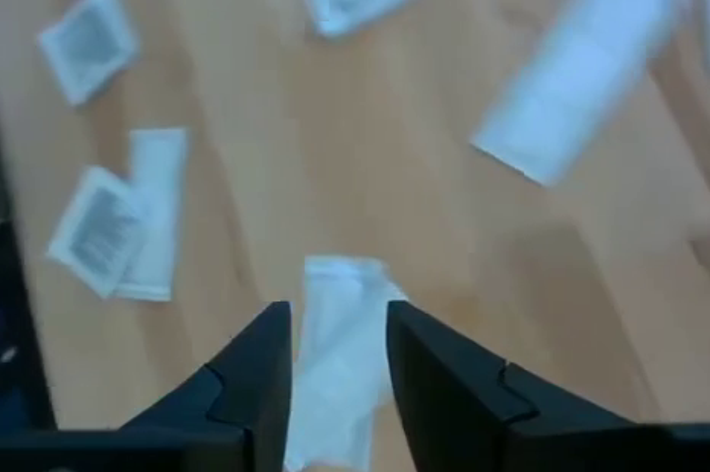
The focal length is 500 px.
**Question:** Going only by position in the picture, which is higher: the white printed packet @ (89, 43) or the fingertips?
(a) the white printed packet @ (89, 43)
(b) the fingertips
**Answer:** a

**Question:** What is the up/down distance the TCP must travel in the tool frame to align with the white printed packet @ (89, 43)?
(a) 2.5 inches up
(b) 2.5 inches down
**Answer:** a

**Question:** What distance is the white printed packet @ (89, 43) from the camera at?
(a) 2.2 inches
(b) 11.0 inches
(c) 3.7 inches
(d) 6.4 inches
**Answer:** b

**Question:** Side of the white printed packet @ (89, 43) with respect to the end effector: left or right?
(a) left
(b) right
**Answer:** a

